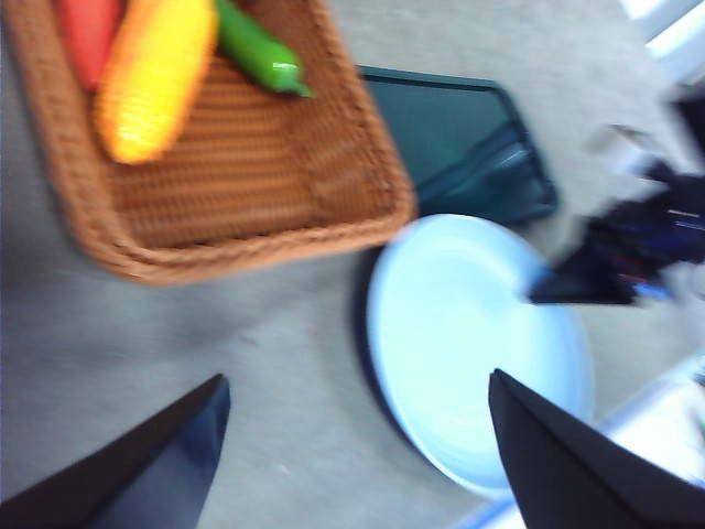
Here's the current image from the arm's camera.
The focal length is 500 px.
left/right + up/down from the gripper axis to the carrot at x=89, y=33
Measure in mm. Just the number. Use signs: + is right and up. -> [-153, 94]
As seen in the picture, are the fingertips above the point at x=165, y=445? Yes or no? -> yes
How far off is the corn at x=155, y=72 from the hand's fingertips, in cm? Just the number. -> 23
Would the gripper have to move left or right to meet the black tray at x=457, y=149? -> right
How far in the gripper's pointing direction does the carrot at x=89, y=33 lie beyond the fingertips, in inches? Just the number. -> 8
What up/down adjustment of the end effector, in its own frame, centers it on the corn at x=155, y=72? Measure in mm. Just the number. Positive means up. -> 74
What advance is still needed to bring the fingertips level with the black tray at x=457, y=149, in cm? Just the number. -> 39
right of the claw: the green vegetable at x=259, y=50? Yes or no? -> no
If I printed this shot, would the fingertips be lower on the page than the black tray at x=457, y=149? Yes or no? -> yes
